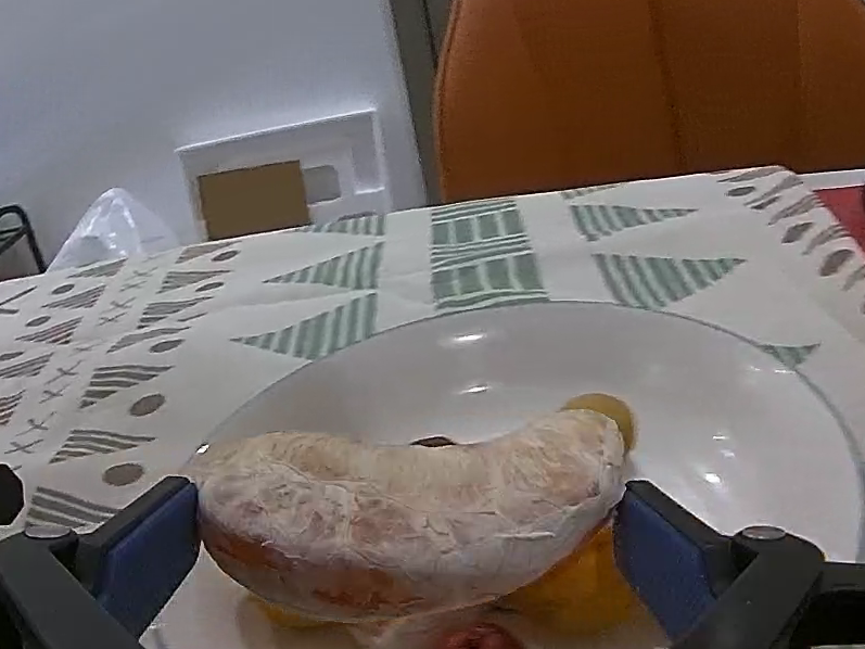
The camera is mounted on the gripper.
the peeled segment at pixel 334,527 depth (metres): 0.12
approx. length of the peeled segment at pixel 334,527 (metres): 0.07
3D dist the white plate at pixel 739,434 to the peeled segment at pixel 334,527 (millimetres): 169
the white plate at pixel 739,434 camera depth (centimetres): 24
